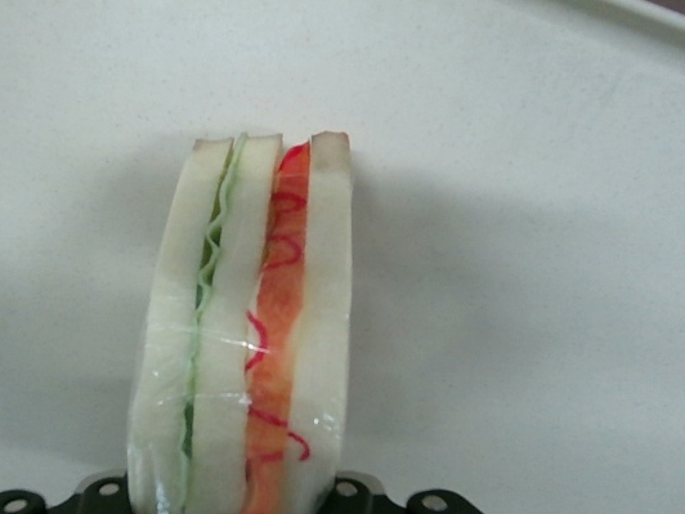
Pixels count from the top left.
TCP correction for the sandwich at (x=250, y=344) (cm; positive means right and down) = (+0.6, -4.8)
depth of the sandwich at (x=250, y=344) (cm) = 11.1
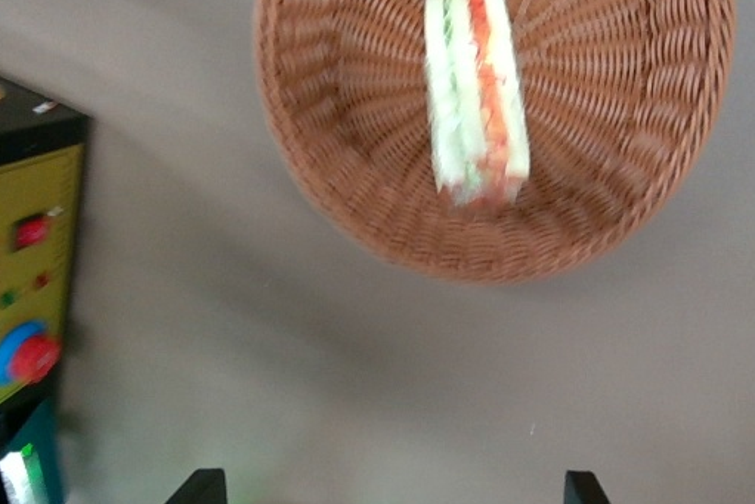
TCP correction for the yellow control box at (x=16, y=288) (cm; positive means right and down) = (-32.2, -0.9)
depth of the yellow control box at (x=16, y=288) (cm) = 44.9
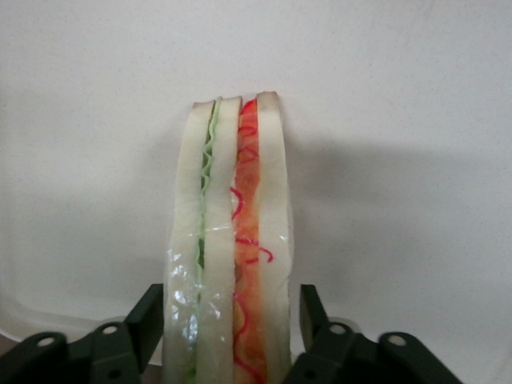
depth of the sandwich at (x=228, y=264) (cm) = 12.1
